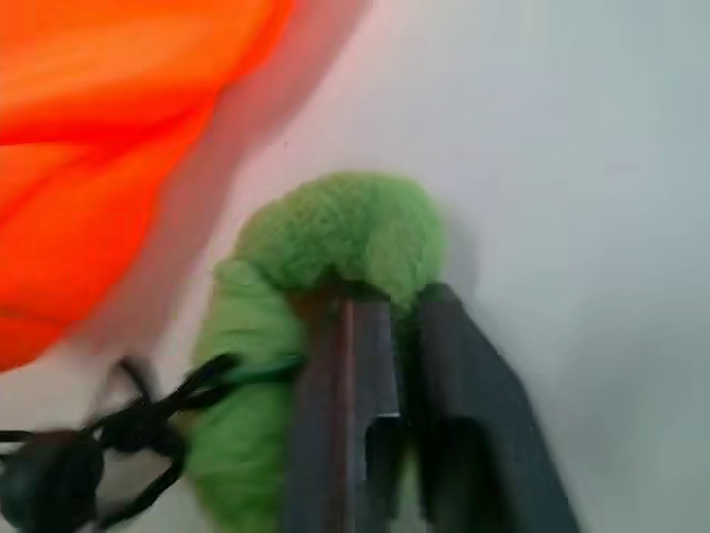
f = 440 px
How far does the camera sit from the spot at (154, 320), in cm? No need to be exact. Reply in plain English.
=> From where the picture was taken, the spot at (154, 320) is about 12 centimeters away.
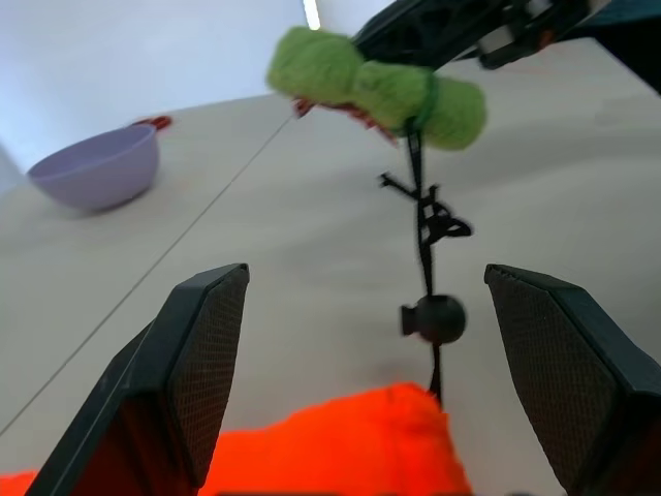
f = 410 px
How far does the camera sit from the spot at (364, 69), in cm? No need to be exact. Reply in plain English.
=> From where the picture was taken, the spot at (364, 69) is about 14 centimeters away.
